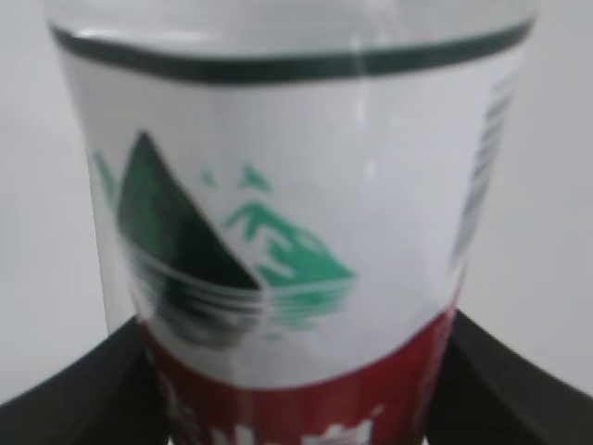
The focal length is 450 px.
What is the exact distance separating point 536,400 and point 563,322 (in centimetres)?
26.9

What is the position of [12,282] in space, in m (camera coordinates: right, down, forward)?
(-0.224, 0.060, 0.359)

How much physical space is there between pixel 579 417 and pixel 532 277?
0.271m

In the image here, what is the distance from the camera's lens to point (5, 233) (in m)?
0.365

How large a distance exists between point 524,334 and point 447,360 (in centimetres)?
25.1

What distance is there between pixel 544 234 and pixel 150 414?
0.294 m

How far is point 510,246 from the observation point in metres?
0.314

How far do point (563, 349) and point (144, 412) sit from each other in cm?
29.4

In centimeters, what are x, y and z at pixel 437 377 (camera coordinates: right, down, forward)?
(2.9, 3.6, 9.7)

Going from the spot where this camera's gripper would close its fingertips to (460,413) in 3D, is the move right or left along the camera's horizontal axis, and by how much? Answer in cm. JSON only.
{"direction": "right", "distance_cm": 3.2}

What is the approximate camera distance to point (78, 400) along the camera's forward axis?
68 mm

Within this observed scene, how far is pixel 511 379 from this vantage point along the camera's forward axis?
76 mm

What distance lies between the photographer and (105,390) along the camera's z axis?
72 mm

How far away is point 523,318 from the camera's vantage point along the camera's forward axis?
30.7cm

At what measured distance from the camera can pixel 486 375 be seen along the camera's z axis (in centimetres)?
7.8

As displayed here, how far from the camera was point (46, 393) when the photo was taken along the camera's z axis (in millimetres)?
72

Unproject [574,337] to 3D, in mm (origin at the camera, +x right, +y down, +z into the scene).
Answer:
(176, 85, 294)

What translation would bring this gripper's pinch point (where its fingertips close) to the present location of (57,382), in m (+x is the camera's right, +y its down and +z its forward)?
(-0.037, 0.003, -0.048)

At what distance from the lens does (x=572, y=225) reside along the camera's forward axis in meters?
0.304

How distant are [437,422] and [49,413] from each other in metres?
0.074
